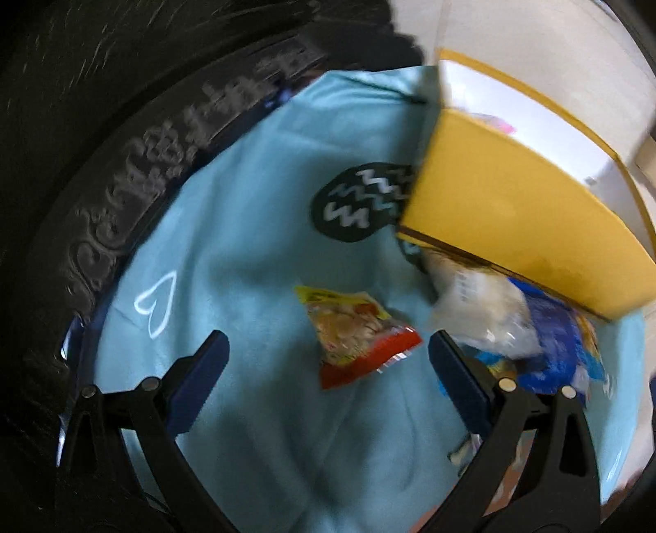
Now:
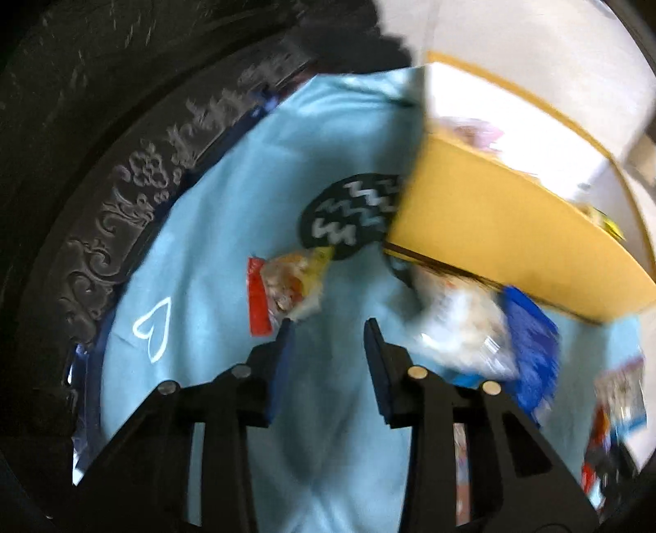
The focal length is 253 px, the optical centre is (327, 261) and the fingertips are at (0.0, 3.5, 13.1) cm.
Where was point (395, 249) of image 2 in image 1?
[408, 233]
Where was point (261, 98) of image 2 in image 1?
[276, 88]
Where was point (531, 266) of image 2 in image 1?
[544, 252]
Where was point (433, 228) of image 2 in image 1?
[448, 209]
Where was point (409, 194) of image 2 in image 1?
[426, 172]
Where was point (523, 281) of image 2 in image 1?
[534, 269]
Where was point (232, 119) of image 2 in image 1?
[247, 104]
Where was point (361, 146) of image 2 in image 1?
[374, 138]
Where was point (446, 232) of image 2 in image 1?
[461, 213]
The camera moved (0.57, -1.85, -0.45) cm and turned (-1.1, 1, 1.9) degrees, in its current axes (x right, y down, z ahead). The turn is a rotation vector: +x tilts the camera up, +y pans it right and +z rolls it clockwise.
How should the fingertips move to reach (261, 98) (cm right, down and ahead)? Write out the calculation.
In image 1: (276, 88)
Lens distortion: too large to triangulate
Depth ≈ 23.9 cm
Right of the camera ≈ -7.5 cm
Down from the camera ≈ -18.8 cm
From the fingertips = (right, down, depth) - fingertips = (-7.5, -18.8, 23.9) - (0.0, 3.5, 13.1) = (-7.5, -22.3, 10.8) cm
Between the fingers? no
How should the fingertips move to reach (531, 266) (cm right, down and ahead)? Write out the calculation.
In image 1: (544, 252)
Lens distortion: too large to triangulate
Depth ≈ 14.3 cm
Right of the camera ≈ 15.3 cm
Down from the camera ≈ 0.4 cm
From the fingertips = (right, down, depth) - fingertips = (15.3, 0.4, 14.3) - (0.0, 3.5, 13.1) = (15.3, -3.1, 1.2) cm
Between the fingers? no
